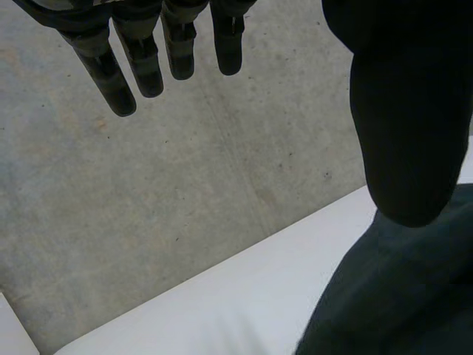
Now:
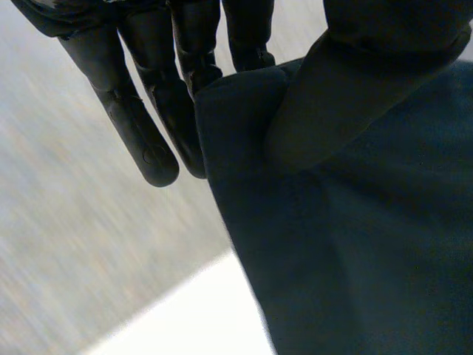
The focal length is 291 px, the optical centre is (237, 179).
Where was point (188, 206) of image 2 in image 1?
[215, 196]
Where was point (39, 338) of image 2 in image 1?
[66, 302]
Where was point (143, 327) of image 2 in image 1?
[161, 306]
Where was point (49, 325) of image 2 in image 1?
[76, 291]
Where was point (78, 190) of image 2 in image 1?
[116, 168]
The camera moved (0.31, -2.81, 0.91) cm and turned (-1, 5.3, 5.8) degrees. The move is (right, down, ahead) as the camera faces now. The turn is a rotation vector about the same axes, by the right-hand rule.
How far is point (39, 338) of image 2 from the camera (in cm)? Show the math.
Same point in image 1: (66, 302)
Lens distortion: small
With the camera's turn undone = (66, 302) rotated by (1, -5.3, -5.8) degrees = (43, 322)
Shift in y = 322 − 338 = -16 px
Pixels from centre = 322 − 179 = 143 px
Depth = (focal length × move down − pixels from centre × move ahead) ÷ shift = (291 × (-2.81) − 143 × 0.91) ÷ (-16) = (-817.71 − 130.13) ÷ (-16) = -947.84 ÷ (-16) = 59.2 cm
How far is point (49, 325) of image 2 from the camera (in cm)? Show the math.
Same point in image 1: (76, 291)
Lens distortion: small
With the camera's turn undone = (76, 291) rotated by (1, -5.3, -5.8) degrees = (53, 309)
Shift in y = 309 − 325 = -16 px
Pixels from centre = 309 − 179 = 130 px
Depth = (focal length × move down − pixels from centre × move ahead) ÷ shift = (291 × (-2.81) − 130 × 0.91) ÷ (-16) = (-817.71 − 118.3) ÷ (-16) = -936.01 ÷ (-16) = 58.5 cm
